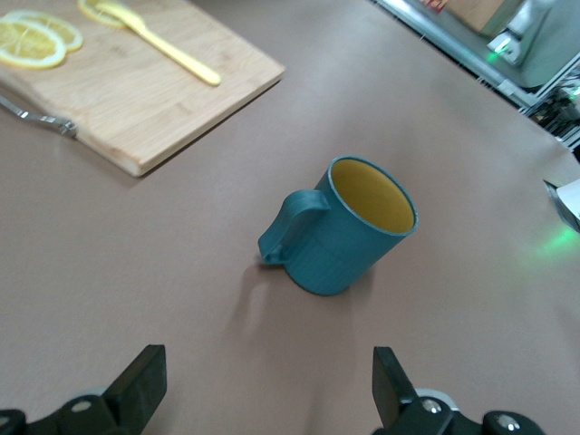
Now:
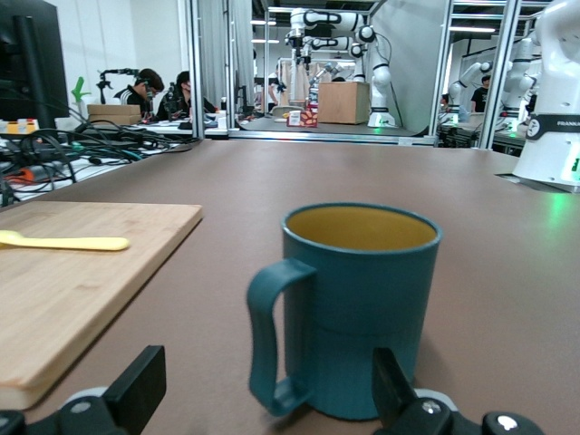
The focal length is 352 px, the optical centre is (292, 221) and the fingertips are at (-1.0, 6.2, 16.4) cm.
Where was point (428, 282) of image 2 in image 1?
[385, 251]
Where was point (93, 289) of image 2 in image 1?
[187, 113]
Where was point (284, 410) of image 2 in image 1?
[270, 261]
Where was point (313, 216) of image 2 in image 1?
[354, 165]
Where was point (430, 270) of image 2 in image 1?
[390, 246]
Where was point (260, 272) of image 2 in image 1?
[299, 190]
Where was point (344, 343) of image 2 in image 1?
[321, 251]
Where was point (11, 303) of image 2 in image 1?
[134, 93]
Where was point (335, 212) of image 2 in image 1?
[369, 171]
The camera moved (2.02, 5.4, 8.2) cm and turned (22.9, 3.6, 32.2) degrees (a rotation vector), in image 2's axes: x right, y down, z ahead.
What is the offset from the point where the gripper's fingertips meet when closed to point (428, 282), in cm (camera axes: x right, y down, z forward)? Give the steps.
In image 1: (385, 251)
Lens distortion: small
With the camera's turn undone = (385, 251) rotated by (-22.9, -3.6, -32.2) degrees = (412, 341)
Disparity in y = 341 - 282 = 59 px
Pixels from centre = 341 - 221 = 120 px
Depth = (focal length * move down - pixels from centre * move ahead) / disparity = (352 * 5.4 - 120 * 8.2) / 59 = (1900.8 - 984) / 59 = 916.8 / 59 = 15.5 cm
Right of the camera = (x - centre x) * depth / focal length = (428 - 292) * 15.5 / 352 = 6.0 cm
Down from the camera = (y - centre y) * depth / focal length = (282 - 221) * 15.5 / 352 = 2.7 cm
From the fingertips = (right, down, depth) - fingertips = (6.0, 2.7, 15.5) - (-1.0, 6.2, 16.4) = (7.0, -3.5, -0.9) cm
Between the fingers? no
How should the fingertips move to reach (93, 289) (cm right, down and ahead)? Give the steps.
In image 1: (187, 113)
Lens distortion: small
With the camera's turn undone = (187, 113) rotated by (-22.9, -3.6, -32.2) degrees = (161, 329)
Disparity in x = 161 - 93 = 68 px
Pixels from centre = 161 - 292 = -131 px
Depth = (focal length * move right - pixels from centre * move ahead) / disparity = (352 * 2.02 - (-131) * 8.2) / 68 = (711.04 - (-1074.2)) / 68 = 1785.24 / 68 = 26.3 cm
Right of the camera: about -15.1 cm
Down from the camera: about 5.1 cm
From the fingertips = (right, down, depth) - fingertips = (-15.1, 5.1, 26.3) - (-1.0, 6.2, 16.4) = (-14.1, -1.1, 9.9) cm
Between the fingers? no
